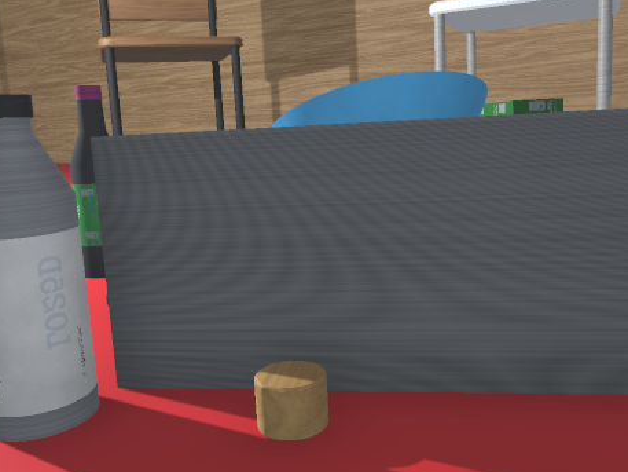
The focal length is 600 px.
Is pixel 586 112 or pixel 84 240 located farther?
pixel 84 240

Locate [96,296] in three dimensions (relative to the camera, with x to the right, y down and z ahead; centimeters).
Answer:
(-23.4, 6.5, 64.9)

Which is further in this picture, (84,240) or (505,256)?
(84,240)

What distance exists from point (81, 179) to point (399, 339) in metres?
0.49

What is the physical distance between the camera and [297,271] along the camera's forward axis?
37.9 cm

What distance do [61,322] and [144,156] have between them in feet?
0.37

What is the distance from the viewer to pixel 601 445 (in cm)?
31.1

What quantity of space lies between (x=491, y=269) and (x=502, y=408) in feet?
0.27

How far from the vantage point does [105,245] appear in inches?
15.54

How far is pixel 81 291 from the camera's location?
0.36 metres

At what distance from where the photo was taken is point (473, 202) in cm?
35.5

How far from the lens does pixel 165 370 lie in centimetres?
40.5

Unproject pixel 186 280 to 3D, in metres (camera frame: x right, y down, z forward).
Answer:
(-0.083, 0.029, 0.391)

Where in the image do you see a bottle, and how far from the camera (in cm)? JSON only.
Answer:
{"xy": [24, 280], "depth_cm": 33.4}

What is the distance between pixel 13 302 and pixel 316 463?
187 millimetres

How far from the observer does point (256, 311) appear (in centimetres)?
38.8

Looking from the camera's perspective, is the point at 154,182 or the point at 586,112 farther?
the point at 154,182

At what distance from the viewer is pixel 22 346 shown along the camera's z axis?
33.9 centimetres

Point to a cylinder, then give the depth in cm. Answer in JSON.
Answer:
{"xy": [292, 401], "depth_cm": 32.5}
